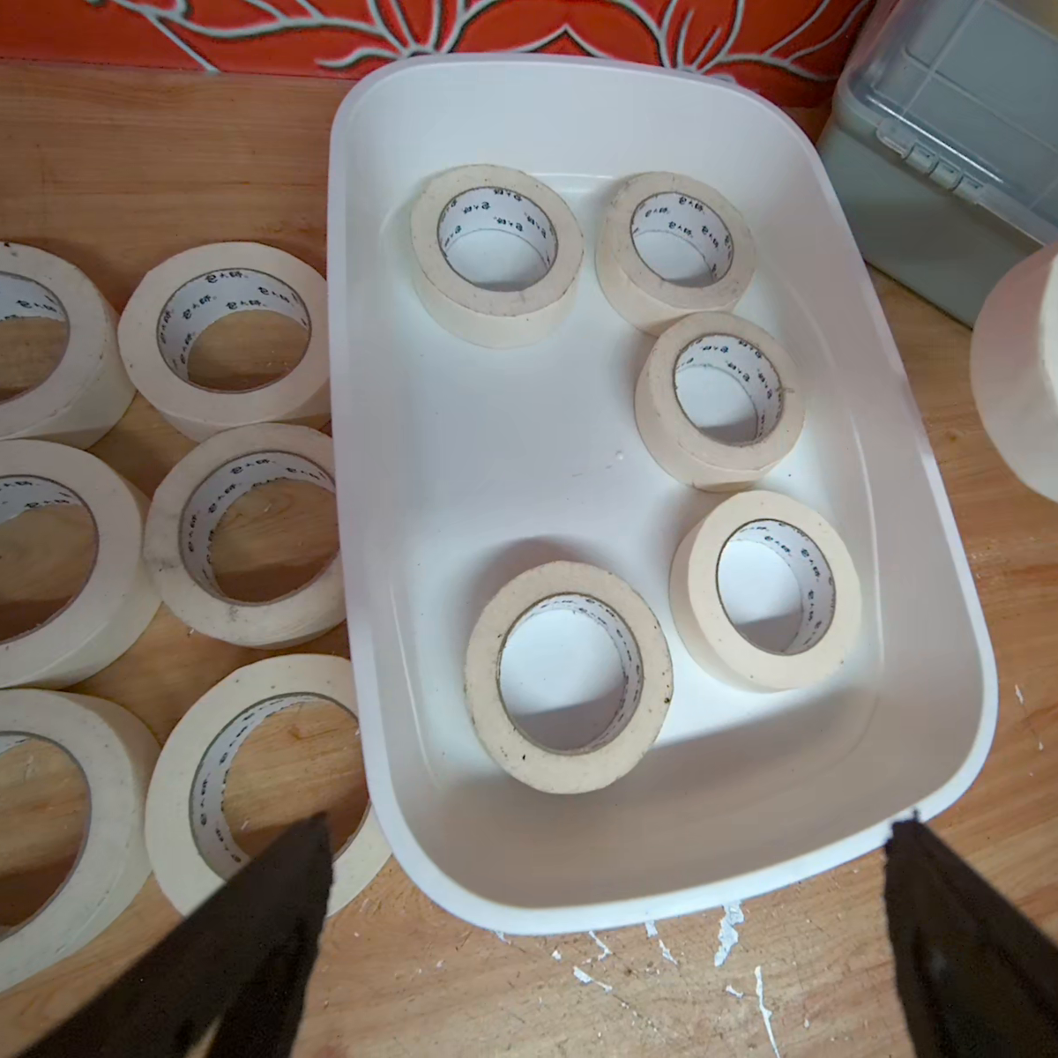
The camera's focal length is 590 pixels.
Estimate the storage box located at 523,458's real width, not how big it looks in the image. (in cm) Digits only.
33
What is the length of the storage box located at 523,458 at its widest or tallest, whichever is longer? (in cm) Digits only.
47
